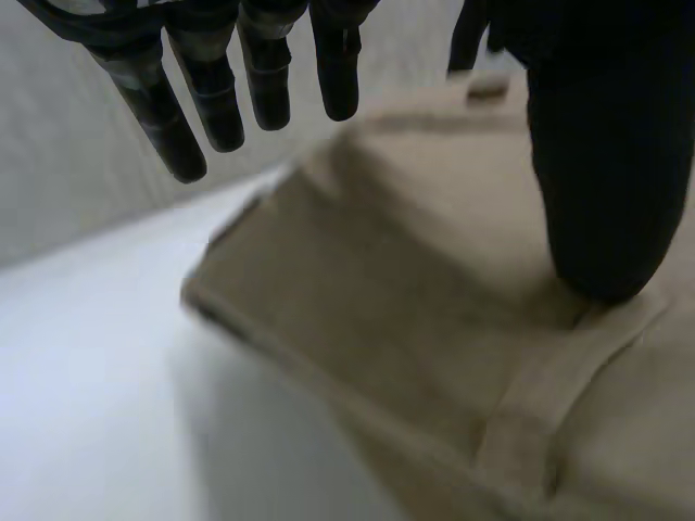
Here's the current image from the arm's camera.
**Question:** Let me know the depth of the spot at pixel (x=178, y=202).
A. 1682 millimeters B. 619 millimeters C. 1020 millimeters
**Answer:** B. 619 millimeters

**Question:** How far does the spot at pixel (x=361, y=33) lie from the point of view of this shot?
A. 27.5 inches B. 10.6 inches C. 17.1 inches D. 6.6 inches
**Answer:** A. 27.5 inches

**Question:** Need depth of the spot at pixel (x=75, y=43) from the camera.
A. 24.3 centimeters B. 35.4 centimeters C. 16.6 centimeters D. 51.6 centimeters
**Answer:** D. 51.6 centimeters

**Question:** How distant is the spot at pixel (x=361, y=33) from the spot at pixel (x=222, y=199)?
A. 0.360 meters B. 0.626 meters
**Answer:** A. 0.360 meters

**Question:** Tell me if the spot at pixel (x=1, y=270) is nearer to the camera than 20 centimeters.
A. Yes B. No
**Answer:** B. No

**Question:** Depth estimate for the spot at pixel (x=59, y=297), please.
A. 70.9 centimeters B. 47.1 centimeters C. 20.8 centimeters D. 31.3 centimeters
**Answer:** B. 47.1 centimeters

